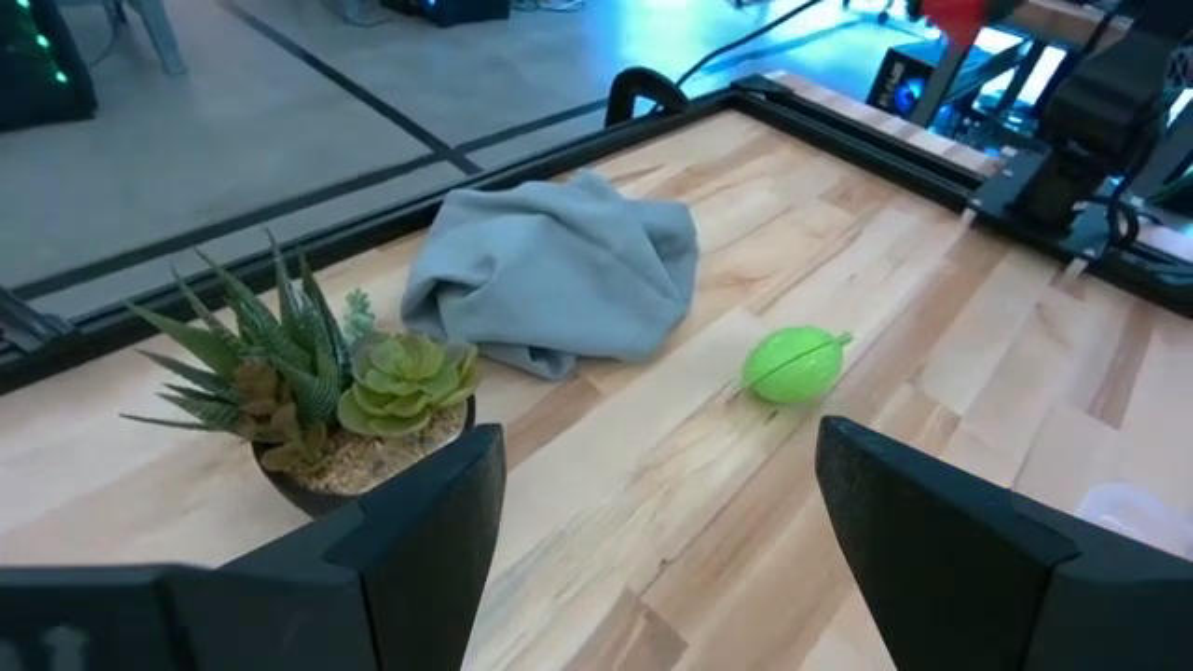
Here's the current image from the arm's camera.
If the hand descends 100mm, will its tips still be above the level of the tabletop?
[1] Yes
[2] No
1
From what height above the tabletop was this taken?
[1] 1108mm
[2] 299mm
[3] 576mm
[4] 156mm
2
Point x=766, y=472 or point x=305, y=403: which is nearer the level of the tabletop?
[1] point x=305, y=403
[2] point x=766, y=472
2
